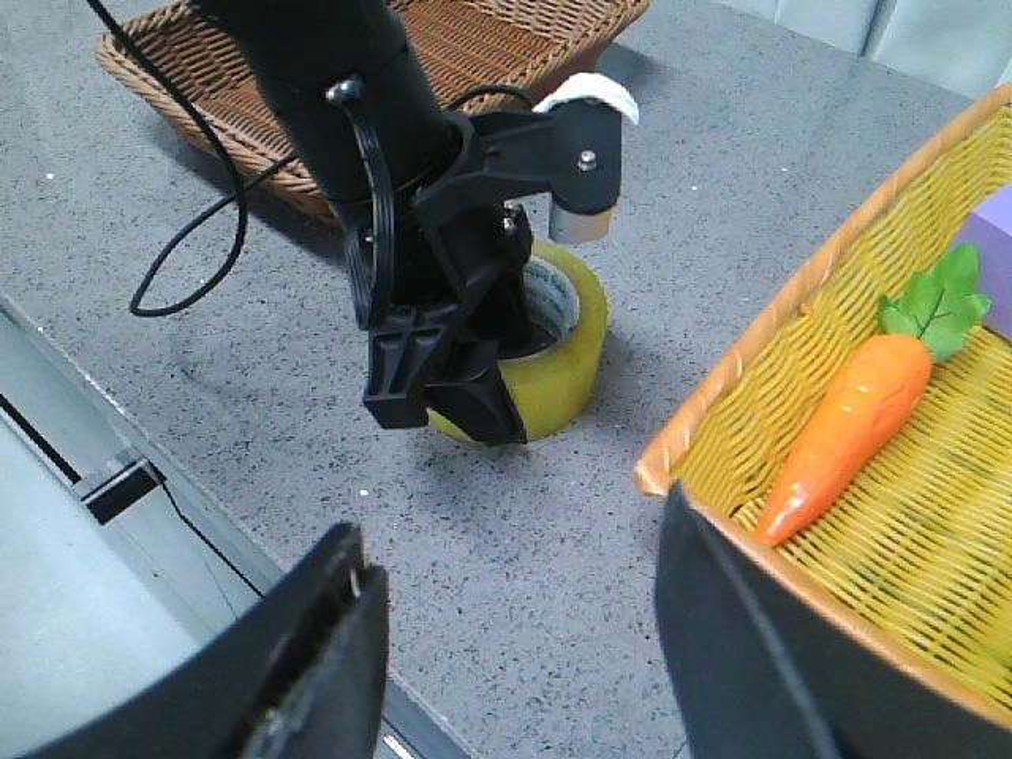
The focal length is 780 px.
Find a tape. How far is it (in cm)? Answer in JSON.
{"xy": [549, 383], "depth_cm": 36.8}
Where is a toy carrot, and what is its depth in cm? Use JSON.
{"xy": [876, 391], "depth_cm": 37.3}
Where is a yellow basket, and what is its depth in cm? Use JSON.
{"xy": [905, 565], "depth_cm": 35.1}
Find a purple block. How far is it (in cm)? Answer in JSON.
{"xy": [989, 225], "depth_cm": 41.1}
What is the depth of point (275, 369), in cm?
42.4
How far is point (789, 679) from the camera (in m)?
0.071
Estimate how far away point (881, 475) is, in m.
0.379
